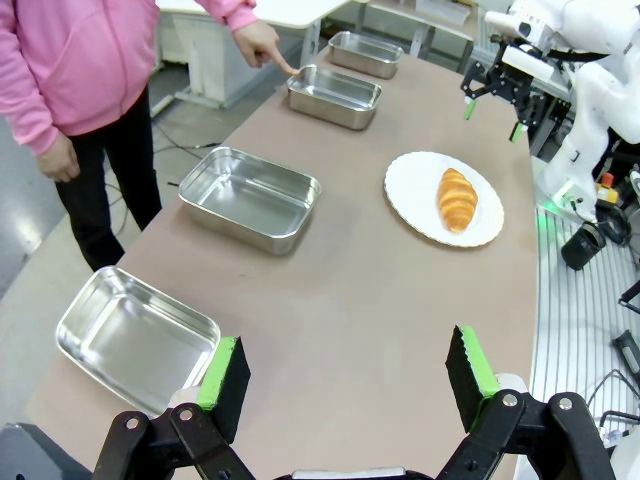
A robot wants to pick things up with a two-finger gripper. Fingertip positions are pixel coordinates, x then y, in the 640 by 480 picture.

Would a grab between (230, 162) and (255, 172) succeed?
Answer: No

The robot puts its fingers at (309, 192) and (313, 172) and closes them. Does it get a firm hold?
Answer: No

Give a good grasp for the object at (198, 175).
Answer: [[289, 223], [320, 231]]

